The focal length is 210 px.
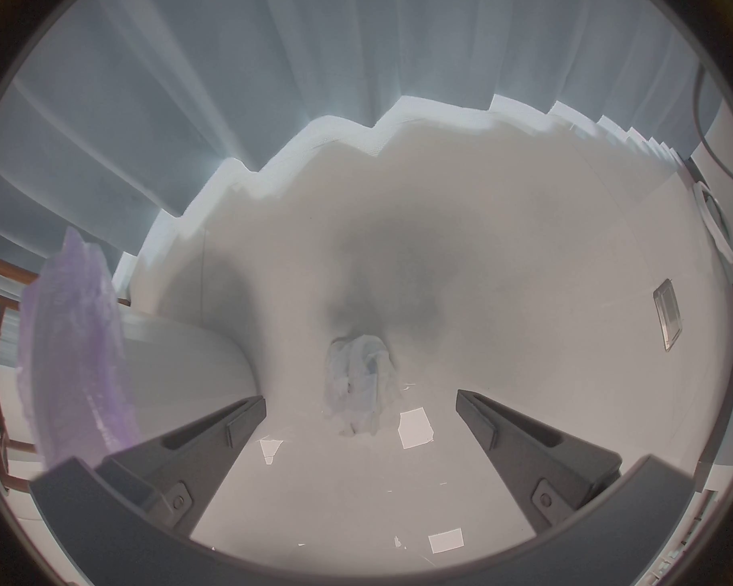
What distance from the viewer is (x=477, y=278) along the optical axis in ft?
0.782

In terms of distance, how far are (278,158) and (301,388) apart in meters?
0.419

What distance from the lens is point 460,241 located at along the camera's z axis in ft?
0.837

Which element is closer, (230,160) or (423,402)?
(423,402)

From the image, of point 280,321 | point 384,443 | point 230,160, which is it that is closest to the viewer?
point 384,443

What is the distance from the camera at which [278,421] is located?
0.741 feet

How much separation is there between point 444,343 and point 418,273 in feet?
0.294

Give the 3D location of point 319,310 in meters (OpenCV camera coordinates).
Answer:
(-0.059, 0.021, 0.259)

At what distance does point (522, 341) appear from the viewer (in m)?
0.204

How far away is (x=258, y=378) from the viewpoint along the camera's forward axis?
246 mm

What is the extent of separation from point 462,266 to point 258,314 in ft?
0.916

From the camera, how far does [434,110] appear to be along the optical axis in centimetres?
33.9

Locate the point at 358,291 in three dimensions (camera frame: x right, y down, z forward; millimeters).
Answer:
(-10, -2, 258)

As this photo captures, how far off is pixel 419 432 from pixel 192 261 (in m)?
0.462

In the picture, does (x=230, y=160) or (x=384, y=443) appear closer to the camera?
(x=384, y=443)

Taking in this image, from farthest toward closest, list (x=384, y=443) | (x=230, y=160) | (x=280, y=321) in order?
(x=230, y=160) > (x=280, y=321) > (x=384, y=443)

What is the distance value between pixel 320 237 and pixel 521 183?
32.2cm

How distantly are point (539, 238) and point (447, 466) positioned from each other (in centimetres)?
30.8

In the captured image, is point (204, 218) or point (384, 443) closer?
point (384, 443)

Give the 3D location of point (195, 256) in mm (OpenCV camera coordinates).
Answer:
(-323, -71, 324)

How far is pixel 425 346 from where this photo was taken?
0.228m

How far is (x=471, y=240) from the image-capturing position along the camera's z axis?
25.3cm

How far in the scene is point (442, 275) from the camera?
0.247 metres
